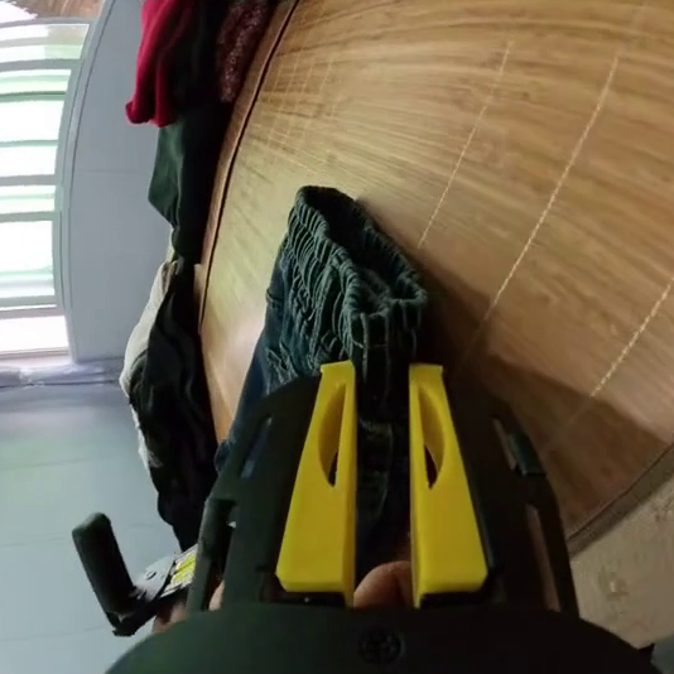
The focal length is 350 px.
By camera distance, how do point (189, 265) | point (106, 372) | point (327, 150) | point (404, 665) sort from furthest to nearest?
point (106, 372)
point (189, 265)
point (327, 150)
point (404, 665)

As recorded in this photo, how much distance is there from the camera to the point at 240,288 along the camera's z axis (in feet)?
1.575

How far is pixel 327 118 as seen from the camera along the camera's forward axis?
0.290m

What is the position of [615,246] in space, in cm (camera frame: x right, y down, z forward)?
(10.0, -3.7, 10.1)

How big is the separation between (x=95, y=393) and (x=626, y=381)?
9.275ft

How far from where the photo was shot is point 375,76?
0.760 feet

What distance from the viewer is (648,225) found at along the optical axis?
90 millimetres

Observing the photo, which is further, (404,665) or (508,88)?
(508,88)

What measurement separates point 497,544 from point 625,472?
0.081m

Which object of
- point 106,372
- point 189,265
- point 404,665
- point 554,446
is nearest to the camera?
point 404,665

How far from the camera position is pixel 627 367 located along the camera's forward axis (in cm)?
9.6

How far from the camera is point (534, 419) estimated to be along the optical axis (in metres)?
0.128

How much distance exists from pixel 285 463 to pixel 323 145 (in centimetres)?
29.2

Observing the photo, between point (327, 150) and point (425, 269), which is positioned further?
point (327, 150)

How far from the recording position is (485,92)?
15.0 centimetres

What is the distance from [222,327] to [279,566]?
537 millimetres

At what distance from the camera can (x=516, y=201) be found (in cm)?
13.8

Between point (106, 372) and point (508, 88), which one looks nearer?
point (508, 88)

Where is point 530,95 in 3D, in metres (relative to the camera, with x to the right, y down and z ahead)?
(0.085, -0.117, 0.128)

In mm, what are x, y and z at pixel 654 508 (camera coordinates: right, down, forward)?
(111, 58, 80)

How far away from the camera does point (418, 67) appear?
19.2 cm

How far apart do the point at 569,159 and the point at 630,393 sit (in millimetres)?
97
